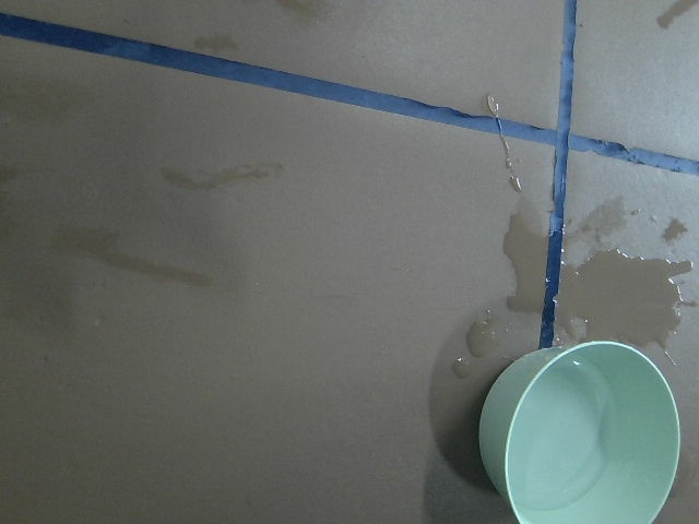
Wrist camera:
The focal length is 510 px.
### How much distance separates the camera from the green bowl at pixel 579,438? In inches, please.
12.5

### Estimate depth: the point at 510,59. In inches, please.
12.3

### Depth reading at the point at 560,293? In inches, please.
12.8

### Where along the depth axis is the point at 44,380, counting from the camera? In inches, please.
9.3

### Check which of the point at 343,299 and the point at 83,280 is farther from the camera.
point at 343,299

